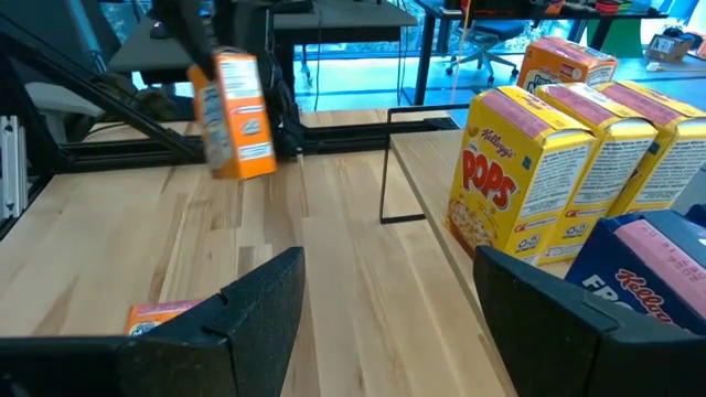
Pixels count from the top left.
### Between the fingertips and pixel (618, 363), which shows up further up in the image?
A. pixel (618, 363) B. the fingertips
B

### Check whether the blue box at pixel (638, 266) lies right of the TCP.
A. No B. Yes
B

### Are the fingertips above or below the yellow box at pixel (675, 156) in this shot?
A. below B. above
A

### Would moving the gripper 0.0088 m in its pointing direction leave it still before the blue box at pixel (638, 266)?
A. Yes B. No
A

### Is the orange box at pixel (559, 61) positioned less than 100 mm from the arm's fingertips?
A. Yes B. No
B

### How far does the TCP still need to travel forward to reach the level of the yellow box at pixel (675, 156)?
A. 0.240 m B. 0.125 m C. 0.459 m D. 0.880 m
B

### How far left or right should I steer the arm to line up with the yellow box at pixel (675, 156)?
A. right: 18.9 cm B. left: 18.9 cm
A

